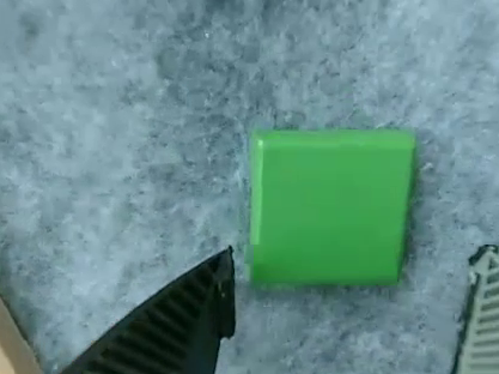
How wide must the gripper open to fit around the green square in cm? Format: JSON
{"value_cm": 3.4}
